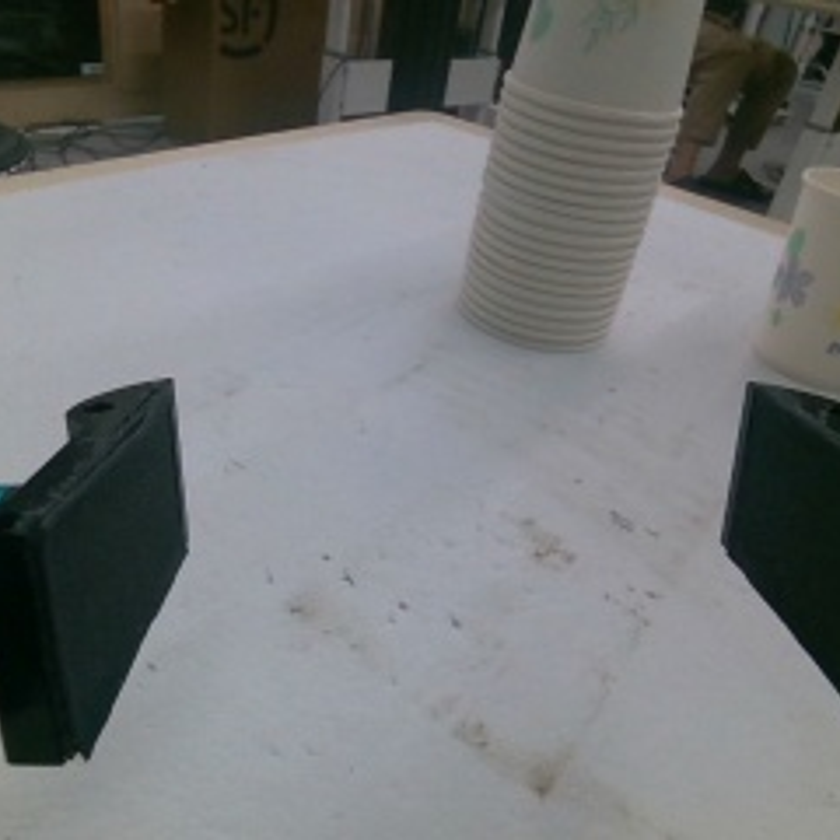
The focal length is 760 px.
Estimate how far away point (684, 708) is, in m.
0.183
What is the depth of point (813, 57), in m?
2.860
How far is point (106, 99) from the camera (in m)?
2.630
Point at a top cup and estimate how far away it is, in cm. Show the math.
Location: (607, 47)
Endpoints: (516, 56), (691, 56)
Size in pixels = 691 - 516 = 175 px
True size ≈ 6.4 cm
Depth = focal length * true size / size in pixels = 760 * 6.4 / 175 = 27.8 cm
